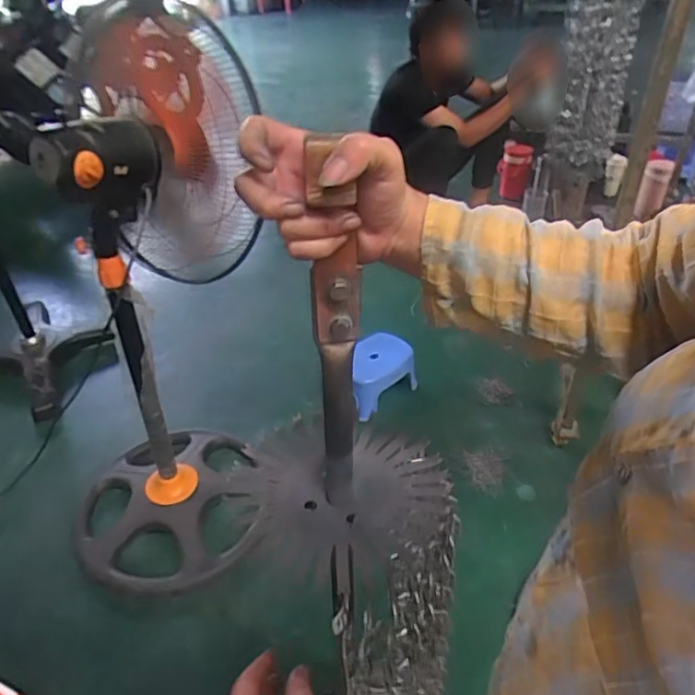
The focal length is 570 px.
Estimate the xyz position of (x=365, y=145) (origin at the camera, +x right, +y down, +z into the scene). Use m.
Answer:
(0.010, -0.113, 0.317)

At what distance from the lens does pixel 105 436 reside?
1615mm

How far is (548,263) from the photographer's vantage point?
366mm

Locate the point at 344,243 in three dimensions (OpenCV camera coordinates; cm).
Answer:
(-0.2, -6.8, 37.6)

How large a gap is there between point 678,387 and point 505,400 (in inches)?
59.77

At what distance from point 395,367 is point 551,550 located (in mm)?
1351

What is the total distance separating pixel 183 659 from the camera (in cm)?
116.2

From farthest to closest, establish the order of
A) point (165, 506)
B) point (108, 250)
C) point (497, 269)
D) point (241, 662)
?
1. point (165, 506)
2. point (241, 662)
3. point (108, 250)
4. point (497, 269)

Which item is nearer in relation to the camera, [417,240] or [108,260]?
[417,240]

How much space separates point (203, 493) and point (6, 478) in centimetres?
59.7

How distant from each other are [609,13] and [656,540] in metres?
2.12

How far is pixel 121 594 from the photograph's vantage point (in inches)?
48.97

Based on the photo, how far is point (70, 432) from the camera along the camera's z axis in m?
1.59

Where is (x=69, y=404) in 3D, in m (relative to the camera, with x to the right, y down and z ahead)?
(-0.811, 0.166, 1.683)

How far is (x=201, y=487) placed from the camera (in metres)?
1.40

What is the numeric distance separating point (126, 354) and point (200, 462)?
0.41 m

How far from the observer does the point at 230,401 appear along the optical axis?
1.83m

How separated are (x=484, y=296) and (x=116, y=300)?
2.856 feet

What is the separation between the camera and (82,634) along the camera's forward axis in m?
1.17

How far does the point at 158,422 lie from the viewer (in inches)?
49.90

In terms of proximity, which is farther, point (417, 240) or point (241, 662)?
point (241, 662)

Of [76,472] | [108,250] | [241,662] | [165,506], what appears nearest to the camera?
[108,250]

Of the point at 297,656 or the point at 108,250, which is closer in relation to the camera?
the point at 108,250
